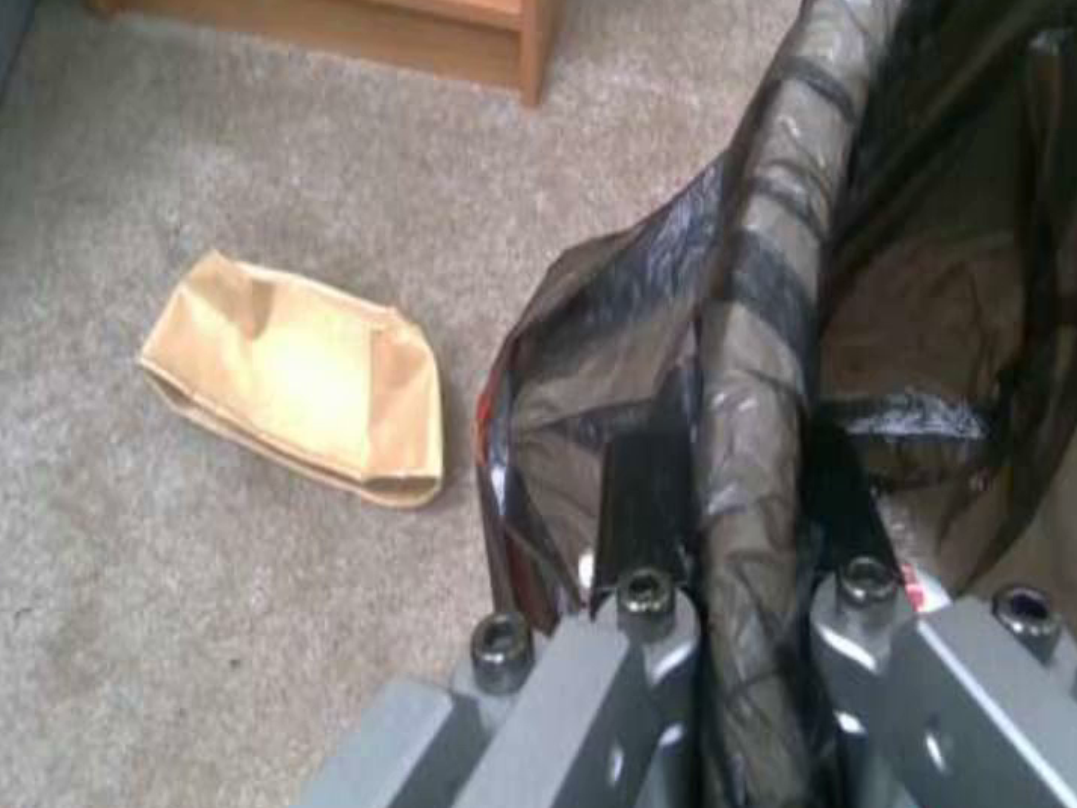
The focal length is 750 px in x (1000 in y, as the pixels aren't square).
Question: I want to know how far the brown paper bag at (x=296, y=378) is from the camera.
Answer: Its depth is about 48.5 cm.

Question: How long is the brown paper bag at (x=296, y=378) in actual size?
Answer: I'd guess 18.4 cm.

